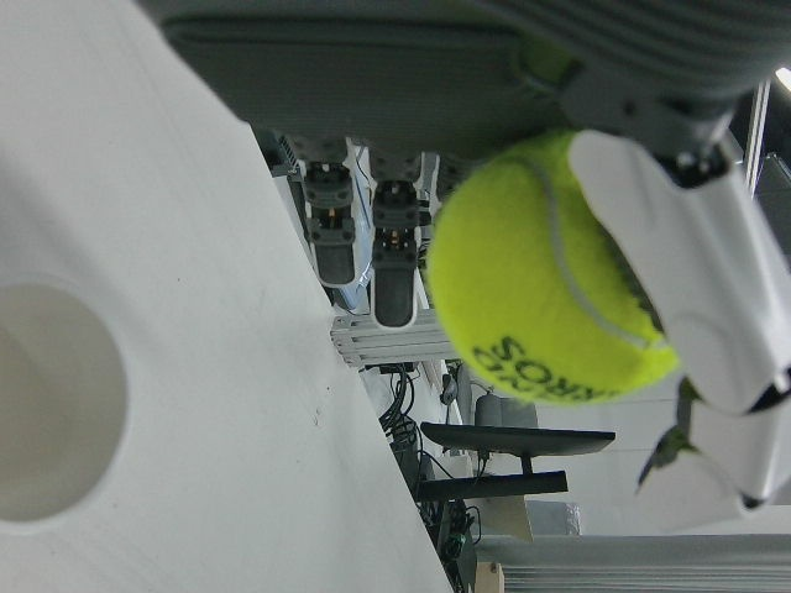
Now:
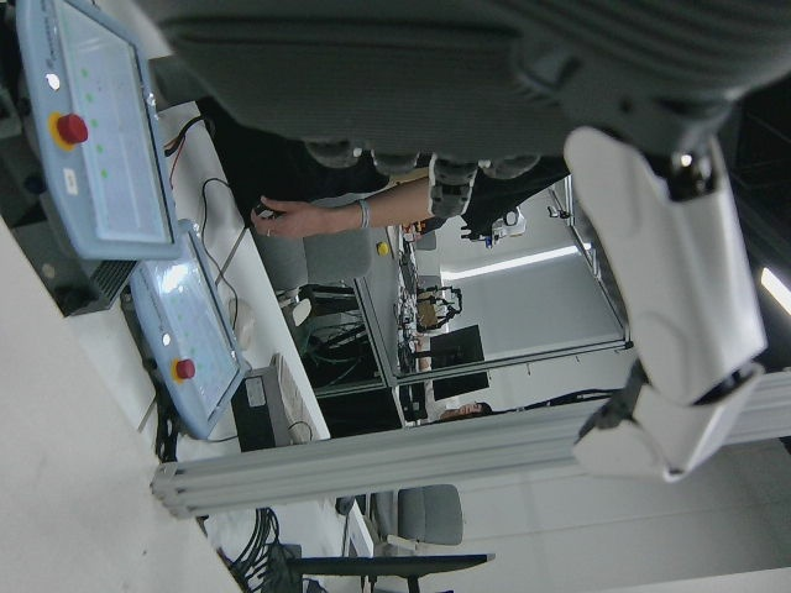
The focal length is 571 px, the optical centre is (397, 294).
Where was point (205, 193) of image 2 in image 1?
hidden
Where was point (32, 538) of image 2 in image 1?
[260, 354]
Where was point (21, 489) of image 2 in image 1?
[252, 312]
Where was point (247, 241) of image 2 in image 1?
hidden
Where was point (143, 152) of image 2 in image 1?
hidden
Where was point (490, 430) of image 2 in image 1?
hidden
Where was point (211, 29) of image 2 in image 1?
on the gripper
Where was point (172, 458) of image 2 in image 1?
hidden
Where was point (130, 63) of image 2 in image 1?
out of view
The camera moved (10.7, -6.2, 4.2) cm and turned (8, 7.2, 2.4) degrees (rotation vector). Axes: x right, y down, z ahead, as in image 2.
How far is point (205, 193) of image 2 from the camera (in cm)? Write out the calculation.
In image 1: hidden, so can't triangulate
Depth by eye ≈ 107.3 cm
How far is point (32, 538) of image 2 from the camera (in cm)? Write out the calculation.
In image 1: (260, 354)
Lens distortion: small
Without the rotation = (260, 354) rotated by (-8, -7.2, -2.4) degrees = (181, 448)
Disparity in x = 181 − 32 = 149 px
Pixels from centre = 181 − 397 = -216 px
Depth = (focal length × move right − pixels from centre × move ahead) ÷ disparity = (571 × 10.7 − (-216) × 4.2) ÷ 149 = (6109.7 − (-907.2)) ÷ 149 = 7016.9 ÷ 149 = 47.1 cm
